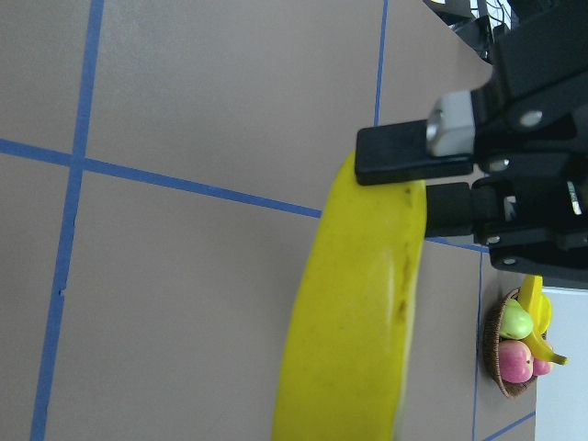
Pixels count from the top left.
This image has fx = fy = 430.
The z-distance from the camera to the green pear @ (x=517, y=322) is 34.2 in.
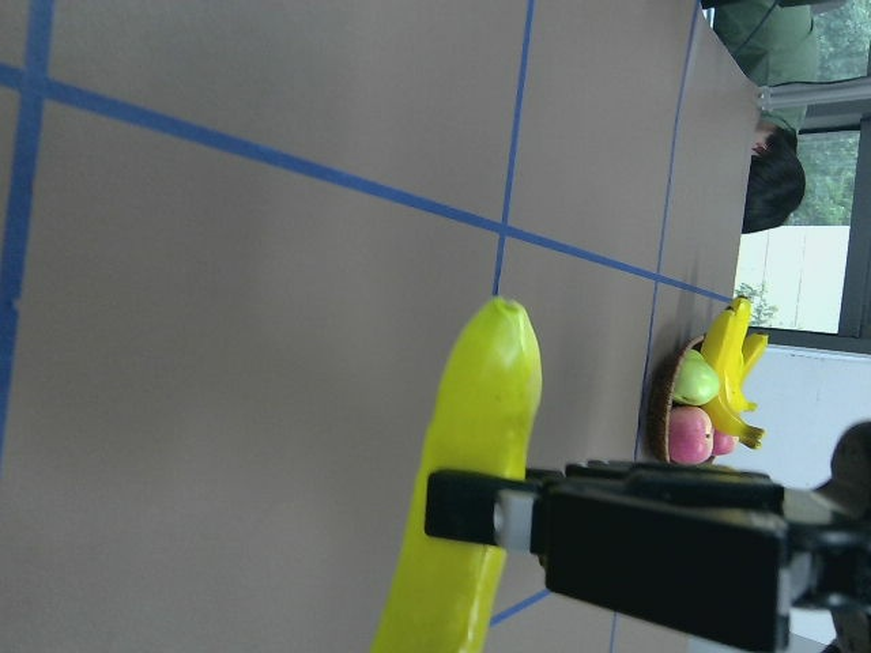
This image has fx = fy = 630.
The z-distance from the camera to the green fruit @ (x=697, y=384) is 35.0 in.
